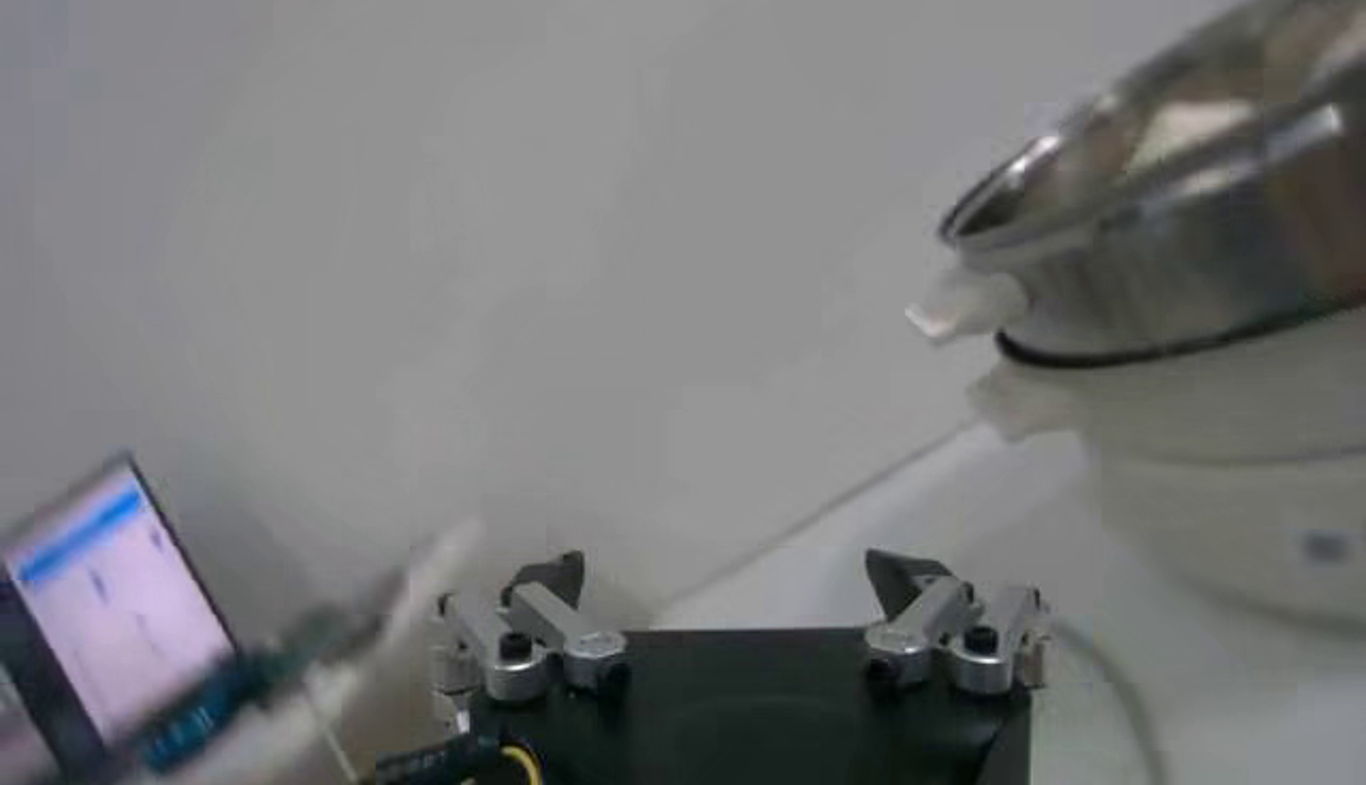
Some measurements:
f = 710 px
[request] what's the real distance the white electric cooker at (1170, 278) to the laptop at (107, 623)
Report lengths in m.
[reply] 0.927
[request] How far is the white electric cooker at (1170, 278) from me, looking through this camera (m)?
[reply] 0.251
